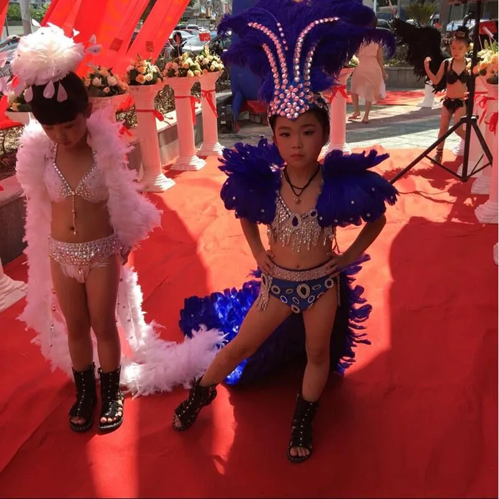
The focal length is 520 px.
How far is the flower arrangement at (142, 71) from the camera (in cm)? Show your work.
Opposite edges: (125, 75), (162, 75)
Real span ~ 36.0 cm
Apparent span = 162 - 125 = 37 px
Depth = focal length * real span / apparent span = 520 * 36.0 / 37 = 505.9 cm
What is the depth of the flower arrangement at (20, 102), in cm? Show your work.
Opposite edges: (7, 108), (30, 108)
Real span ~ 17.0 cm
Apparent span = 30 - 7 = 23 px
Depth = focal length * real span / apparent span = 520 * 17.0 / 23 = 384.3 cm
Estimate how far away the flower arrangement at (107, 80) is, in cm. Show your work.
Opposite edges: (84, 83), (125, 83)
Real span ~ 34.8 cm
Apparent span = 125 - 84 = 41 px
Depth = focal length * real span / apparent span = 520 * 34.8 / 41 = 441.4 cm
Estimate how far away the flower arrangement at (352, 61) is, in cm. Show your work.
Opposite edges: (354, 55), (344, 67)
Real span ~ 18.7 cm
Apparent span = sqrt((354 - 344)**2 + (67 - 55)**2) = 16 px
Depth = focal length * real span / apparent span = 520 * 18.7 / 16 = 607.8 cm
